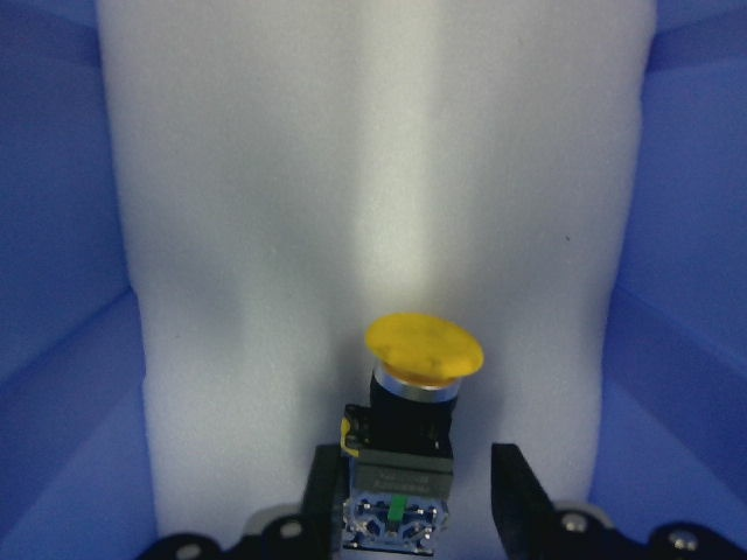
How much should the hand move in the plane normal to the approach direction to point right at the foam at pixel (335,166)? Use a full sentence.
To center the foam at pixel (335,166) on the tool axis, the gripper moves 2.5cm left and 9.3cm up.
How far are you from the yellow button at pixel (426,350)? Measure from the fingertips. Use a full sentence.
The yellow button at pixel (426,350) sits 3.8cm from the gripper's fingertips.
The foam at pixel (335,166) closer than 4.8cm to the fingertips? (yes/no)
No
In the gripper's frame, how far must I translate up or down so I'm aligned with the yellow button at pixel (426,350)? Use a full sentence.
The gripper's vertical error to the yellow button at pixel (426,350), expressed in its own frame, is 3.3cm up.
